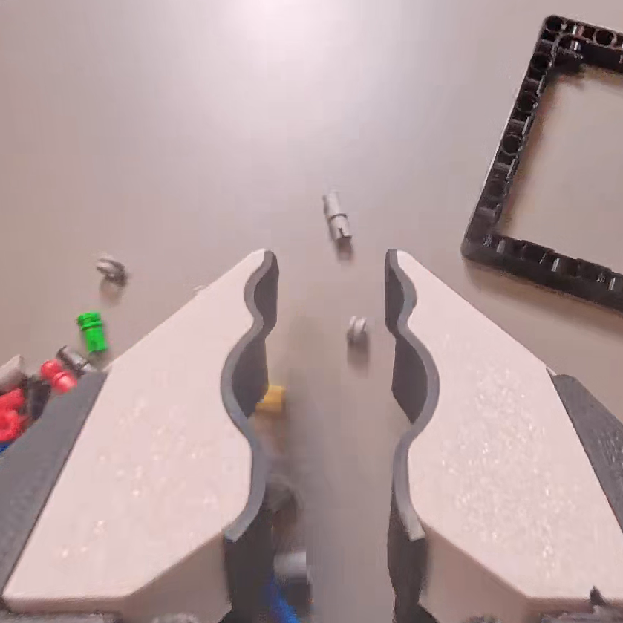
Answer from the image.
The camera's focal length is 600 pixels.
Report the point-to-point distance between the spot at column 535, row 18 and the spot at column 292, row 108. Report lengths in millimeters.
88
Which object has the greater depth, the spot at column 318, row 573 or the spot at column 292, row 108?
spot at column 292, row 108
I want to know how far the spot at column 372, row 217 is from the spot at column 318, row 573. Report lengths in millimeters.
101
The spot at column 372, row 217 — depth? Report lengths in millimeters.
181
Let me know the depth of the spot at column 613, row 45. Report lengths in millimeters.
186
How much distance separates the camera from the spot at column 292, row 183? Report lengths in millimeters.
187
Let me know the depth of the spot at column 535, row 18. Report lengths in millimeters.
201
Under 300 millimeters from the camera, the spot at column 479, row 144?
Yes.
